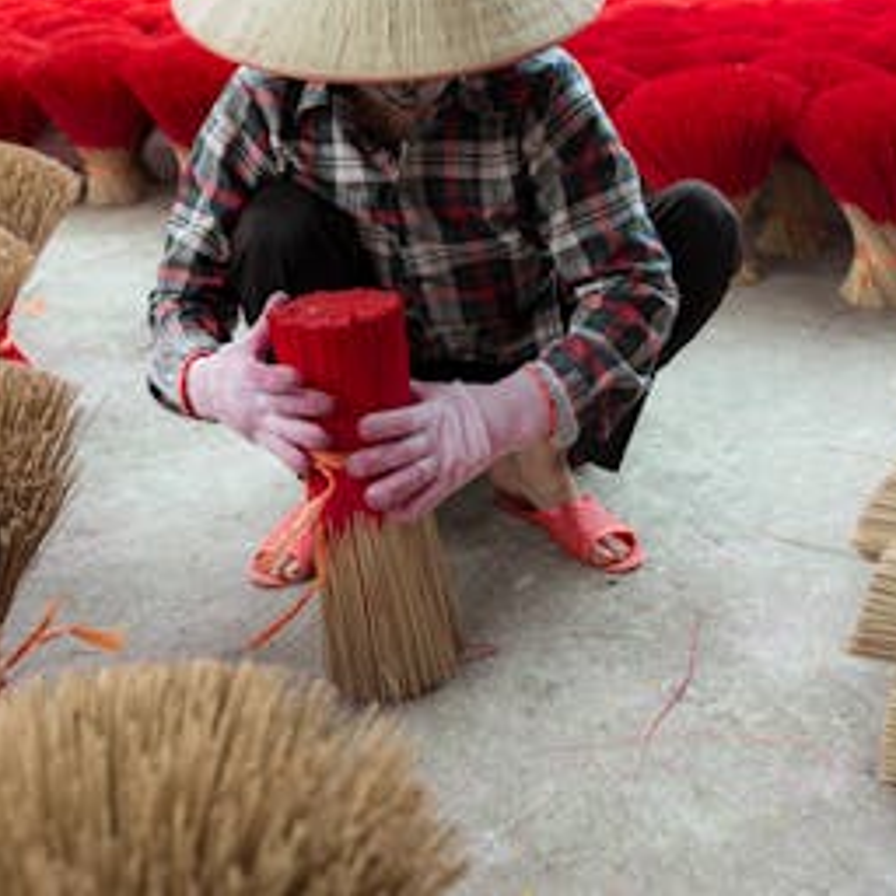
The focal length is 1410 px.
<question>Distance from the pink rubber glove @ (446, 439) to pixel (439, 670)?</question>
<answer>about 0.3 metres</answer>
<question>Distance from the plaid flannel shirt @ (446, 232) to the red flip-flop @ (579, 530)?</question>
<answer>about 0.4 metres</answer>
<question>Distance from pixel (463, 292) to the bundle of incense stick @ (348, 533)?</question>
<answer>about 0.3 metres</answer>
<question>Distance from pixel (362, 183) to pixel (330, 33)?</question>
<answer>about 0.3 metres</answer>
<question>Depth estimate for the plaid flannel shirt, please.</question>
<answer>about 1.4 metres</answer>
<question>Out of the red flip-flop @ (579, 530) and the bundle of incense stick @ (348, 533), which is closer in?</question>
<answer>the bundle of incense stick</answer>
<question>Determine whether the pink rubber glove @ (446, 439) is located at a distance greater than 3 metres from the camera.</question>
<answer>no</answer>
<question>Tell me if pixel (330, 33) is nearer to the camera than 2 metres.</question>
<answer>yes</answer>
